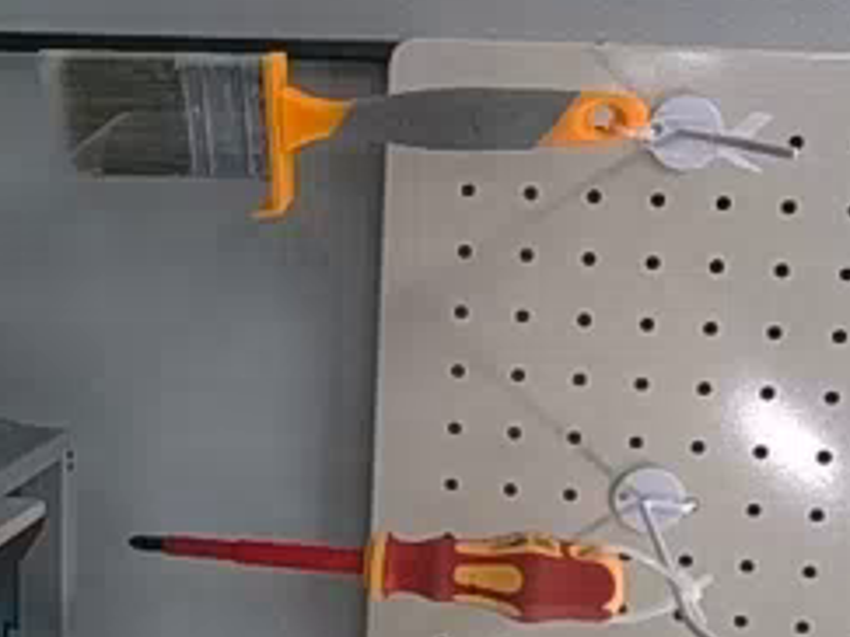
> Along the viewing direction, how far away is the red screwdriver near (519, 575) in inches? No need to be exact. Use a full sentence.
The picture puts the red screwdriver near (519, 575) at a depth of 11 in.
